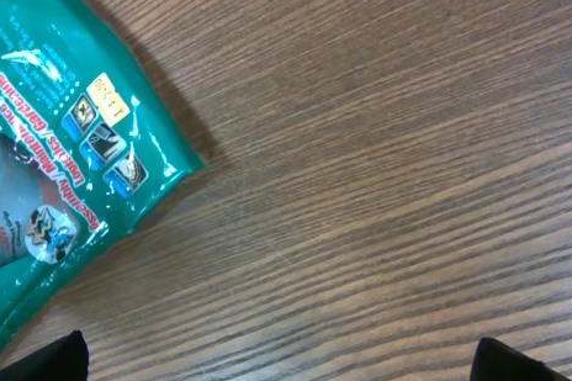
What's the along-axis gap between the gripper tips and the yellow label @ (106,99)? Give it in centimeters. 10.9 centimeters
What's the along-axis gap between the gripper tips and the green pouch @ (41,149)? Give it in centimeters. 11.3 centimeters
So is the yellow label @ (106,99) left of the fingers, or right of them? left
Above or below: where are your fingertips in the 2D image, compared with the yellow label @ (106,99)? below
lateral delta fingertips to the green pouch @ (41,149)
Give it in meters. left 0.115 meters
